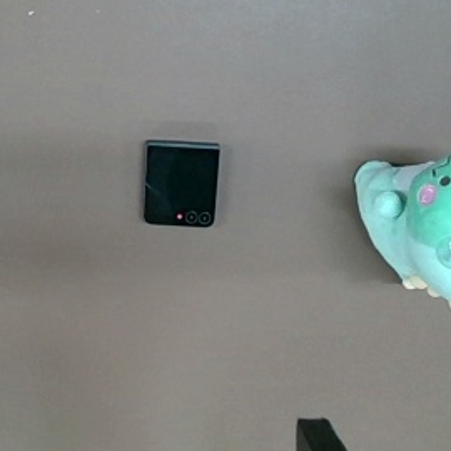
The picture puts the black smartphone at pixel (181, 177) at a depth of 63.9 centimetres.
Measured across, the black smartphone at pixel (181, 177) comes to 7.1 centimetres.
